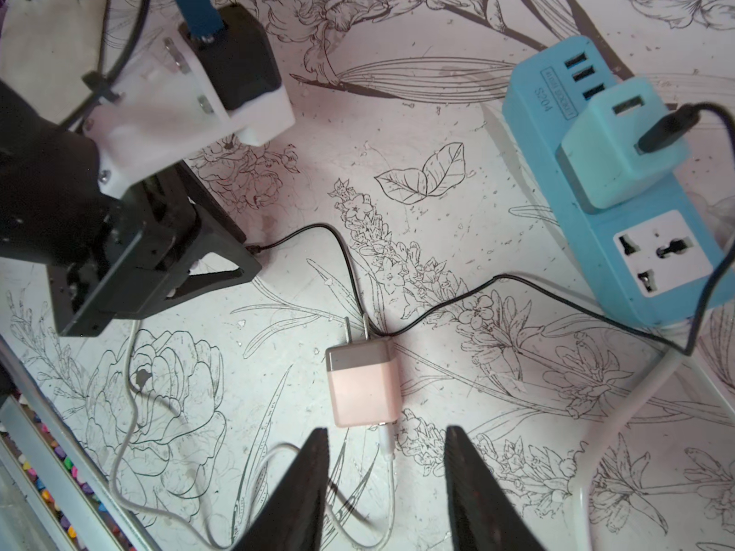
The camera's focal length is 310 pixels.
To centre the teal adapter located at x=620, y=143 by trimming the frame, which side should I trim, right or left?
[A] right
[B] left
[B]
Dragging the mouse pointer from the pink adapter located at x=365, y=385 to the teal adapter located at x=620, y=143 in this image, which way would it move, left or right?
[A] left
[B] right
[B]
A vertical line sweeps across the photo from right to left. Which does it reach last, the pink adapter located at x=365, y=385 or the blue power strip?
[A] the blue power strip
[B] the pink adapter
[B]
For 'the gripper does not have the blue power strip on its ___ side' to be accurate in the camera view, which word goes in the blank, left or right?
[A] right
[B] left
[B]
